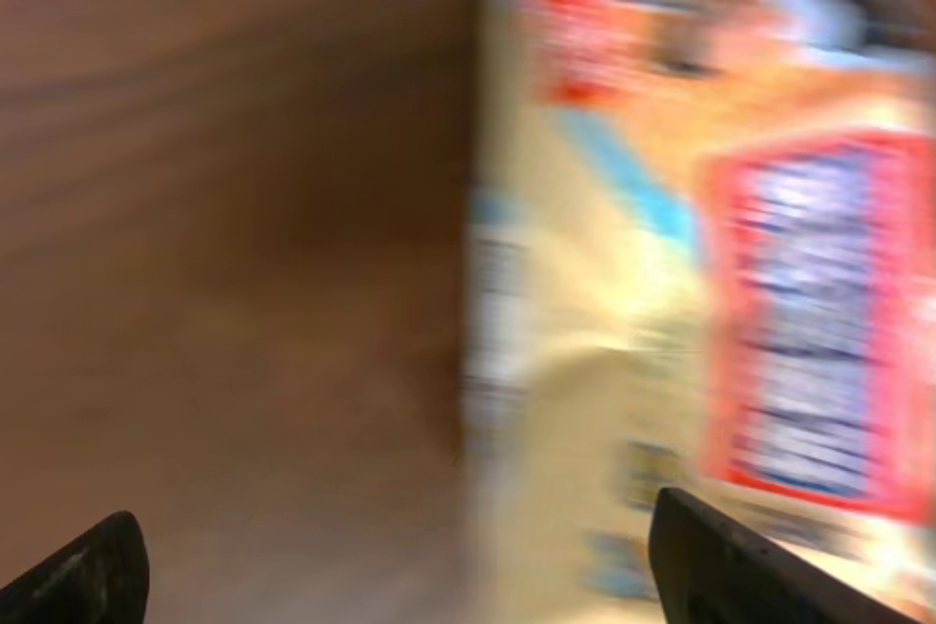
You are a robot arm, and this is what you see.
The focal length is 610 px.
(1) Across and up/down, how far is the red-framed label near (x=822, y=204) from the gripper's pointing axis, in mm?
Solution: The gripper should go 99 mm to the right and 41 mm up.
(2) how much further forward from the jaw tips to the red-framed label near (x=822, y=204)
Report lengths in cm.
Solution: About 6.4 cm along the axis.
